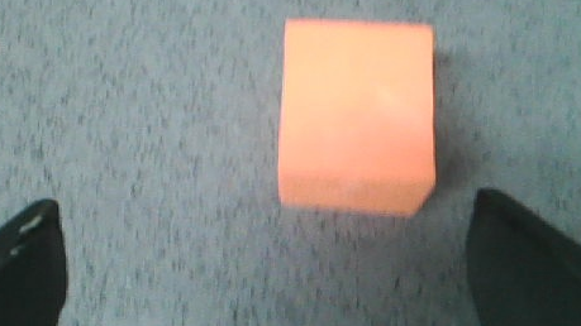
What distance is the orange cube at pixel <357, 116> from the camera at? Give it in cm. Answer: Its depth is about 23.6 cm.
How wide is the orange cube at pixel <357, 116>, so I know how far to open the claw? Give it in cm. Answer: 5.7 cm
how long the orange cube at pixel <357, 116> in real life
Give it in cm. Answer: I'd put the orange cube at pixel <357, 116> at 8.1 cm.
